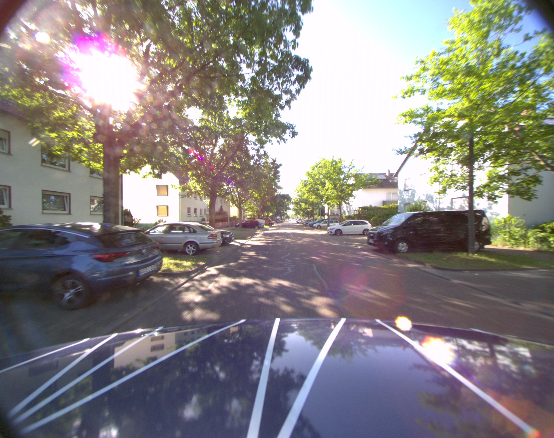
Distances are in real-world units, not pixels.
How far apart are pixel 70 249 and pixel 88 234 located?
1.99 ft

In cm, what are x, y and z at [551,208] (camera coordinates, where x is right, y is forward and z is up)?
(1678, 1195, 76)

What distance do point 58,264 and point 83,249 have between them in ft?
1.30

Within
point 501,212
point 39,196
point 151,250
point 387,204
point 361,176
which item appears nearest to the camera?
point 151,250

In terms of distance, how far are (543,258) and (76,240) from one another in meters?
14.7

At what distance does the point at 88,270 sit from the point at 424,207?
2205 cm

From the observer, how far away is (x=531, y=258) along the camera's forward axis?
24.5ft

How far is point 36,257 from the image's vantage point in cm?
341

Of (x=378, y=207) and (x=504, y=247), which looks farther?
(x=378, y=207)

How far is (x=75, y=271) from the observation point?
3258 millimetres

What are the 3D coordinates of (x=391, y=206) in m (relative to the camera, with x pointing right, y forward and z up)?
(16.01, 27.54, 2.06)

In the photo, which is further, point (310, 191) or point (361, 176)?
point (310, 191)

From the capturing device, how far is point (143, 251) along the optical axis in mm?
4252

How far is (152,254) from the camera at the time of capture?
4492mm

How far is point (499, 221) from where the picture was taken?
40.1 ft

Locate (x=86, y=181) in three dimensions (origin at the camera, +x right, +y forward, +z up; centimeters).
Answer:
(-1374, 1394, 288)

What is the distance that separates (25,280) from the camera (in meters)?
3.23

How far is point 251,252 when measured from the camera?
9885 millimetres

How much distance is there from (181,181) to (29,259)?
25672mm

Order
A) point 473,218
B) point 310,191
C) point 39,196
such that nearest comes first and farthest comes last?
1. point 473,218
2. point 39,196
3. point 310,191

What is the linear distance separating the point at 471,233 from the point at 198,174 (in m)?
15.0

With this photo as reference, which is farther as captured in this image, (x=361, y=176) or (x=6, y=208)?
(x=361, y=176)

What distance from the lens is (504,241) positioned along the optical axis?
9.69 m
